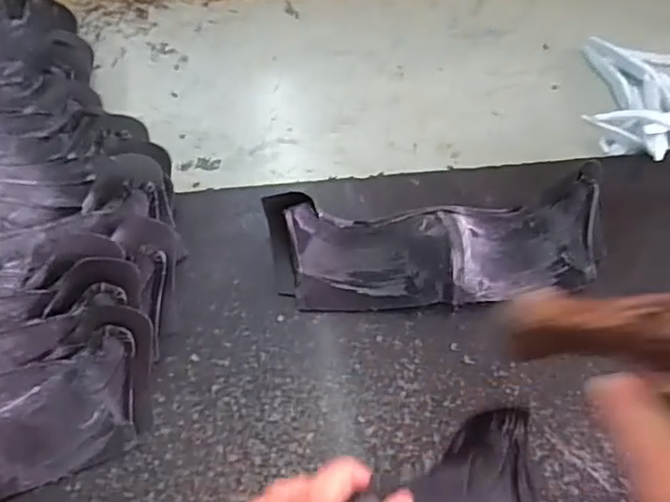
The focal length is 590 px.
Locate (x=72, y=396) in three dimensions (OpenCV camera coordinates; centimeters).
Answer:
(-14.3, 7.9, 32.3)

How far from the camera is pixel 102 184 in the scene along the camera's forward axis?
0.356m

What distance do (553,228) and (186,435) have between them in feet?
0.820

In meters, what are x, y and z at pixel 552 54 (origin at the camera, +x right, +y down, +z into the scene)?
(0.178, -0.160, 0.485)

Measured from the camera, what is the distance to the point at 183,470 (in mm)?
320

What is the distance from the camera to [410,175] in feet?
1.310

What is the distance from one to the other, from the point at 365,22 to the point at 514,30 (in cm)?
12.5

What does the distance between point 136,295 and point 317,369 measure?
113mm

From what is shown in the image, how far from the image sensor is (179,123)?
0.449 m

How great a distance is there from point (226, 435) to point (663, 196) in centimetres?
31.9

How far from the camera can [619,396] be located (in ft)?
0.713

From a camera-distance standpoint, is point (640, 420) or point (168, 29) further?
point (168, 29)

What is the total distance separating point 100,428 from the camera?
1.061 ft

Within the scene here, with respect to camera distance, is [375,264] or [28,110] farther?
[28,110]

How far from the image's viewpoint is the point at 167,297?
0.356m

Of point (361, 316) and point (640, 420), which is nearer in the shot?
point (640, 420)

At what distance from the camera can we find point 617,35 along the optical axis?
493 millimetres

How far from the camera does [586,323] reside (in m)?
0.216

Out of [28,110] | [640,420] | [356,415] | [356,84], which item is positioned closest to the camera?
[640,420]

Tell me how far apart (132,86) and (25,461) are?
28.2 centimetres

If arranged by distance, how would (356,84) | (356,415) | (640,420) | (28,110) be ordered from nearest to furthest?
(640,420), (356,415), (28,110), (356,84)

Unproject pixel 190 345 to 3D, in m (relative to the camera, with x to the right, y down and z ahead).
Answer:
(-0.085, 0.055, 0.348)

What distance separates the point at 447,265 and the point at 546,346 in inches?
4.77
